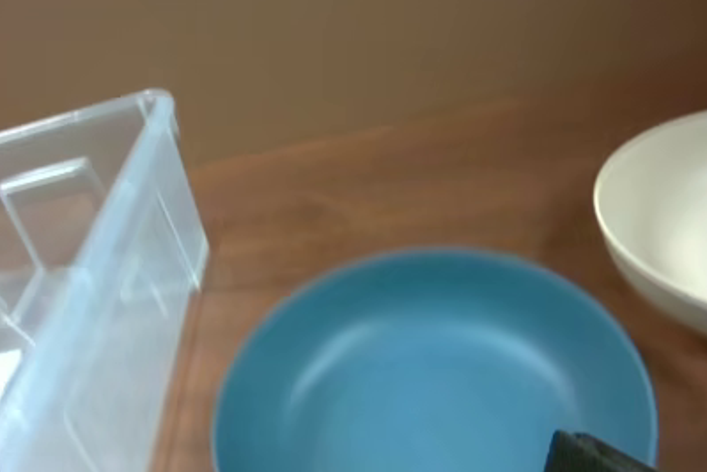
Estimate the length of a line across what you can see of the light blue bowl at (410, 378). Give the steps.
Real span: about 19.9 cm
Edge pixels: (217, 408), (654, 408)
Span in pixels = 654 - 217 = 437 px
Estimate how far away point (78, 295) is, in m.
0.26
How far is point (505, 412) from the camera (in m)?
0.30
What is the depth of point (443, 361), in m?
0.33
